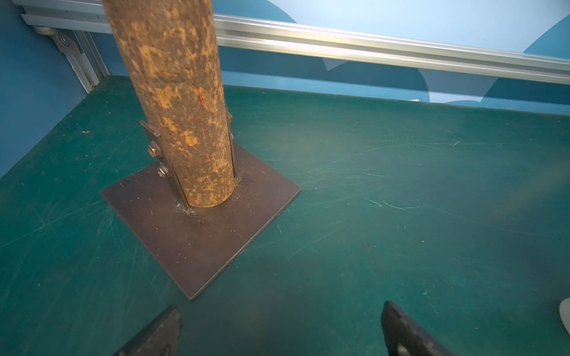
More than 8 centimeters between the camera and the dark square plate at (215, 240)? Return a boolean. True
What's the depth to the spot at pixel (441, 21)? Depth: 32.5 centimeters.
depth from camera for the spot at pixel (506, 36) The depth is 34.2 centimeters.
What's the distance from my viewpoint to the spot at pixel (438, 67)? The camera is 35.0 centimeters from the spot at pixel (438, 67).
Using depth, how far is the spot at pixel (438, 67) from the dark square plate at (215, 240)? Approximately 44.6 centimeters.
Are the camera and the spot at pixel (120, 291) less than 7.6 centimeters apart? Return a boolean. False
